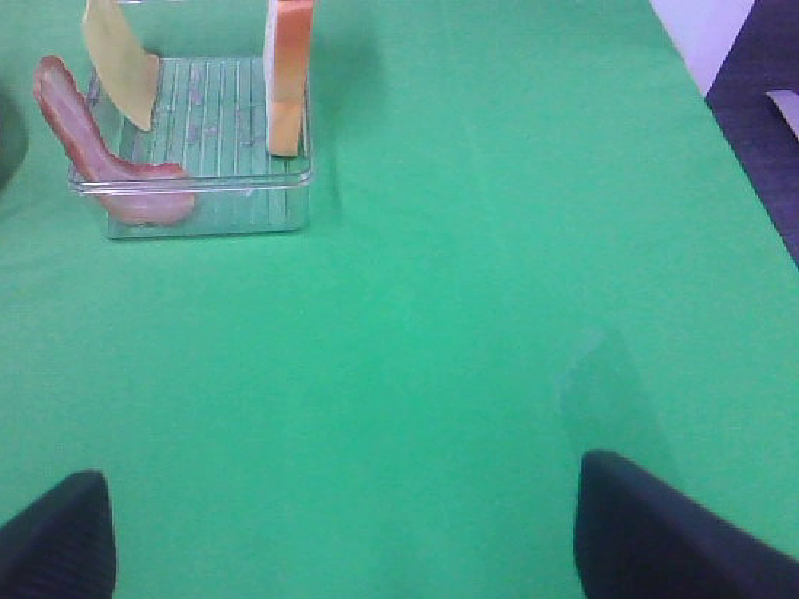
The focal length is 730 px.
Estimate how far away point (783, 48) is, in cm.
179.7
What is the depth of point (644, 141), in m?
0.485
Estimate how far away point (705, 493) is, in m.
0.348
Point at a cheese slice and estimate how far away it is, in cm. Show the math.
Position in the image: (285, 57)
Endpoints: (266, 75), (306, 78)
Span in the image = sqrt((306 - 266)^2 + (78 - 75)^2) = 40 px
Physical span ≈ 2.3 cm
Depth = focal length * physical span / span in the image = 730 * 2.3 / 40 = 42.0 cm
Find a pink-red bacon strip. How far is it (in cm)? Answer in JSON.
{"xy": [63, 105], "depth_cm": 38.9}
